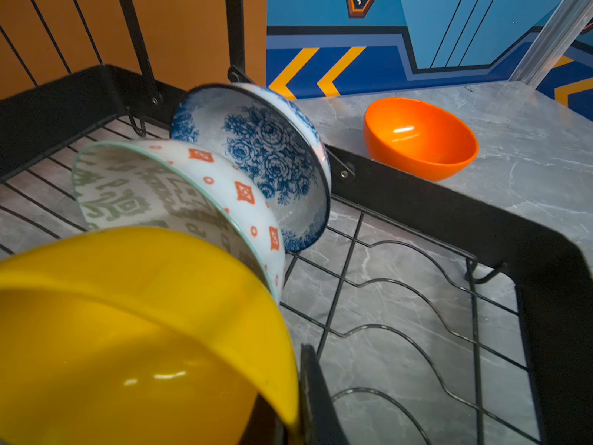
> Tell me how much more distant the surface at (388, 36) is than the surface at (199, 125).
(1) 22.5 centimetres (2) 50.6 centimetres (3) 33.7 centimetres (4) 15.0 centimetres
1
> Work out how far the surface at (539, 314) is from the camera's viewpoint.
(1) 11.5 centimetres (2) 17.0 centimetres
2
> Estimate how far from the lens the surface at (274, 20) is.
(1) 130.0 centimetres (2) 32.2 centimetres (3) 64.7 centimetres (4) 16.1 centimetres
2
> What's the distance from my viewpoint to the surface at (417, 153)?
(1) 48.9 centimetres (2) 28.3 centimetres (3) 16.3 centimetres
2
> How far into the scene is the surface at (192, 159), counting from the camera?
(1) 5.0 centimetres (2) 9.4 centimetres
2
